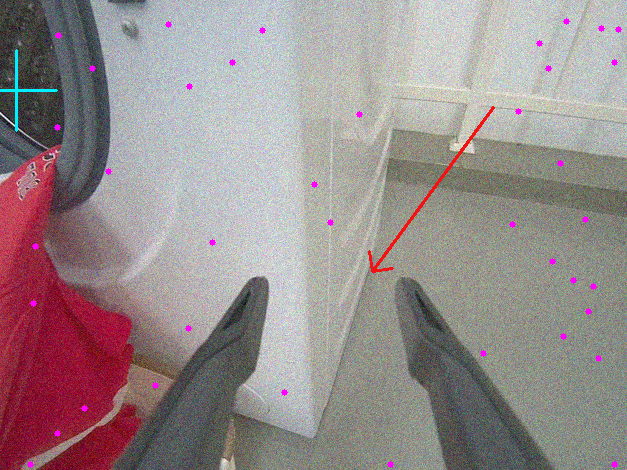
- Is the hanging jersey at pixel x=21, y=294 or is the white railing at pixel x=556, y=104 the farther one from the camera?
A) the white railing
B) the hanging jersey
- A)
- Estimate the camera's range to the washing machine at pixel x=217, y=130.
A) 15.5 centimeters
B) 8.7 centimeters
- A)
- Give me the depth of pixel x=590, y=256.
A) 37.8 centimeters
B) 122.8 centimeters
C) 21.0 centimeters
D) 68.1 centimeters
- D)
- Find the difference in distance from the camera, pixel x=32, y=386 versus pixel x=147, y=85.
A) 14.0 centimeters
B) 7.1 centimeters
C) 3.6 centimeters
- B)
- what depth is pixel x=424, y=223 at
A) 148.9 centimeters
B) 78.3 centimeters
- B)
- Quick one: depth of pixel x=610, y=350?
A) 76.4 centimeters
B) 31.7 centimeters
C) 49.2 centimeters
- C)
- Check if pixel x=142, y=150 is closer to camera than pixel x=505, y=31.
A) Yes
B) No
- A)
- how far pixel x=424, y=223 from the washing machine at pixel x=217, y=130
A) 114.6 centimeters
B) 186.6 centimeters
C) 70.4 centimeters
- C)
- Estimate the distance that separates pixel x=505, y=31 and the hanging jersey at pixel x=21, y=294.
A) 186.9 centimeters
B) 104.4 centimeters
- B)
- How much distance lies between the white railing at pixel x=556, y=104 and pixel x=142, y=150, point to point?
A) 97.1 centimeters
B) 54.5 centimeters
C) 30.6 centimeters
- A)
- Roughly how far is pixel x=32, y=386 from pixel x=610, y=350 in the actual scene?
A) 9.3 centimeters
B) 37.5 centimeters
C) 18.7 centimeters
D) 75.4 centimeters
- D)
